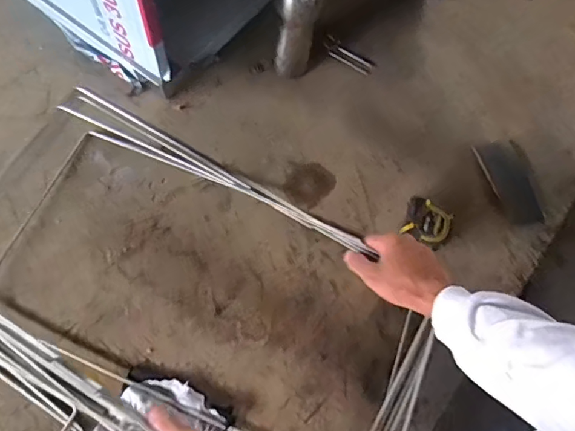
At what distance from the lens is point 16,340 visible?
1.865 ft

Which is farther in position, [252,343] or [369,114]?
[369,114]

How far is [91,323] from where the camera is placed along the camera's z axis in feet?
2.161

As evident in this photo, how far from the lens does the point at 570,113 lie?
868mm

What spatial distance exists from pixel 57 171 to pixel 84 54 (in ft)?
0.717

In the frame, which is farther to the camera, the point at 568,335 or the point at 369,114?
the point at 369,114

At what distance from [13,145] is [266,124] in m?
0.401

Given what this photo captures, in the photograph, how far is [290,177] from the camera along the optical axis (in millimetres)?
753

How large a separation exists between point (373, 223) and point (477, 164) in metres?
0.208

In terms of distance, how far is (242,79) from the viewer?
0.809m

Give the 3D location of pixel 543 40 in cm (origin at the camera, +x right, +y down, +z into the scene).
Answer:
(46.3, -31.9, 87.5)

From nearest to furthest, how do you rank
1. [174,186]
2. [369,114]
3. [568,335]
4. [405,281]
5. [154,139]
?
[568,335] → [405,281] → [154,139] → [174,186] → [369,114]

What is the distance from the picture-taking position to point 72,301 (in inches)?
26.15

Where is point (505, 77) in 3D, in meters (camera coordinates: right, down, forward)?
(0.380, -0.243, 0.845)

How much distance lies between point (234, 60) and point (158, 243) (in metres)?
0.342

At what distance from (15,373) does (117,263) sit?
0.588 ft

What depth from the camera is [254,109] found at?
793 mm

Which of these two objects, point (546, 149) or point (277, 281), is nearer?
point (277, 281)

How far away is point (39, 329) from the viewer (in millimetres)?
640

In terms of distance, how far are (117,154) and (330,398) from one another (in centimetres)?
46.9

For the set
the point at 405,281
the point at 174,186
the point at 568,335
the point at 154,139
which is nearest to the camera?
the point at 568,335

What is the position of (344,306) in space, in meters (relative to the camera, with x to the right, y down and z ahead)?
(0.079, 0.127, 0.706)

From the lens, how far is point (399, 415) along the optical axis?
0.592 metres
